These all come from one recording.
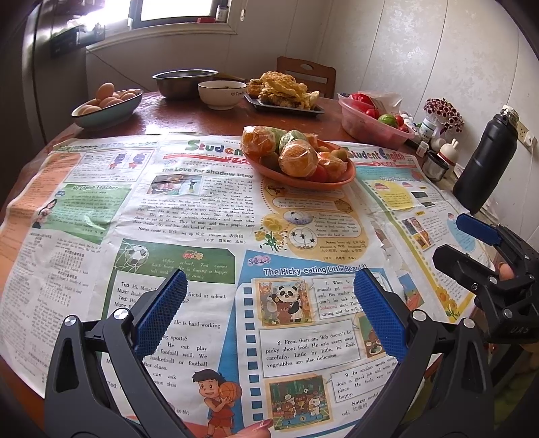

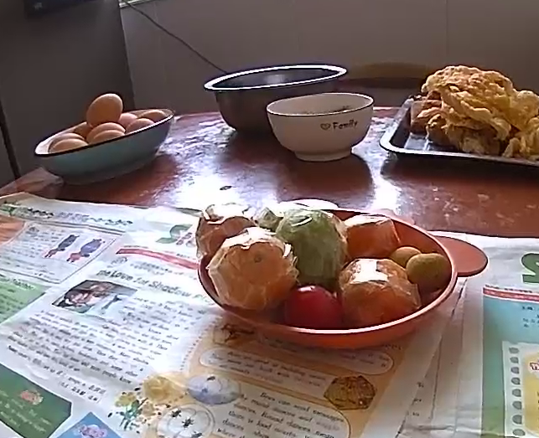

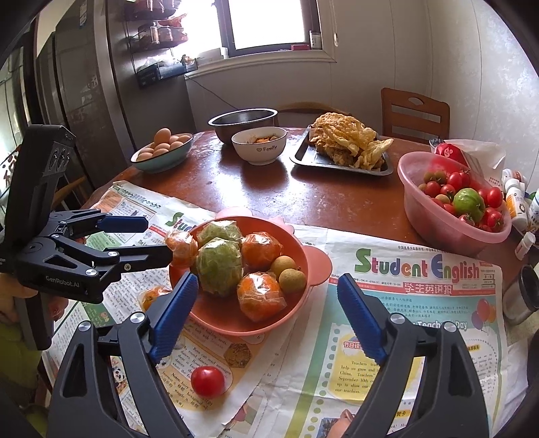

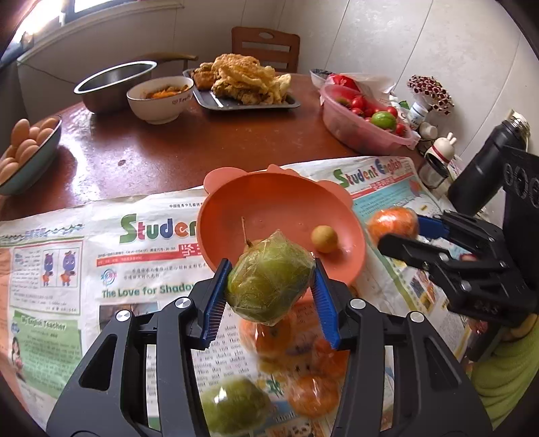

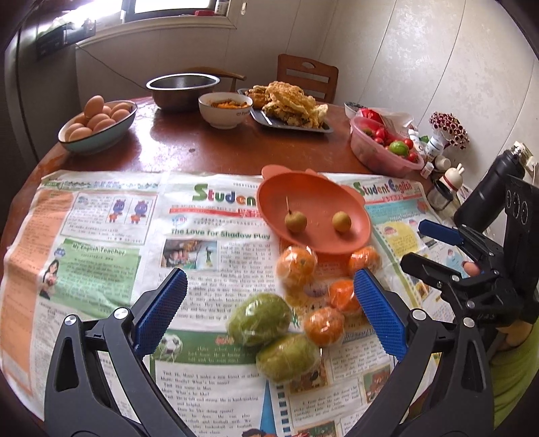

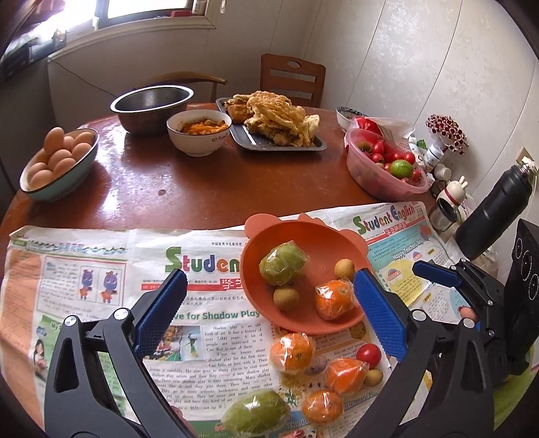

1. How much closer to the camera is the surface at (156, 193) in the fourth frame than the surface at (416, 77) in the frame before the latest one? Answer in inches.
16.6
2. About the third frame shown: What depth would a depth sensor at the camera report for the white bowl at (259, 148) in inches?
14.4
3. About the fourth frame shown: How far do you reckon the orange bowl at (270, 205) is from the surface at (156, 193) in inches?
5.0
